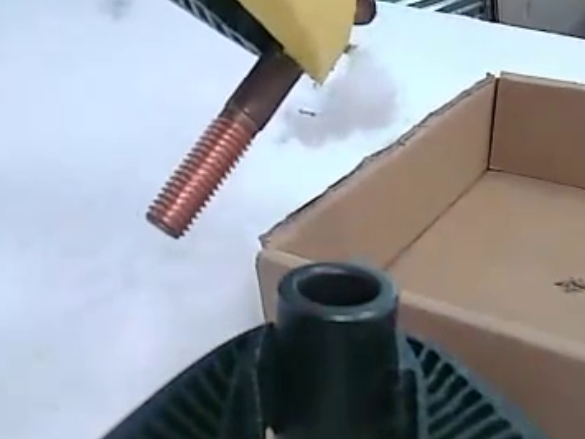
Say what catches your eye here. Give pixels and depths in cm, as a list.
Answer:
- bolt [218,162]: 15.0 cm
- black sleeve [333,368]: 11.4 cm

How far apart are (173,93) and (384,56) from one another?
11.3cm

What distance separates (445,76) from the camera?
0.37 meters

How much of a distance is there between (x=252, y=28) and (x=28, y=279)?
135 mm

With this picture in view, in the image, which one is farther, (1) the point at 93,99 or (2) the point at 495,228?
(1) the point at 93,99

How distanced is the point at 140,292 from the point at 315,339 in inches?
5.39

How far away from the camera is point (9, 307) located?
0.24 m

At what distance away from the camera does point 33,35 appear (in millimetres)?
447

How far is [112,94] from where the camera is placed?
0.37m

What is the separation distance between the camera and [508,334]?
0.15 metres

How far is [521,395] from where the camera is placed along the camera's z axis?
15.6 centimetres

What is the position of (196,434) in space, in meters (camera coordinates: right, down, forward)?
(-0.013, 0.029, 0.100)

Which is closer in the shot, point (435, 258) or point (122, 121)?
point (435, 258)

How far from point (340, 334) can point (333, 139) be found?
21.5 centimetres

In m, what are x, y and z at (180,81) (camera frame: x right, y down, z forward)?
(-0.056, -0.069, 0.383)

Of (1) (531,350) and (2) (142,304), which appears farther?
(2) (142,304)

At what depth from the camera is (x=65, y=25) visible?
1.512 feet

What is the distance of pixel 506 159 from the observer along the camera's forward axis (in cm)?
29.4
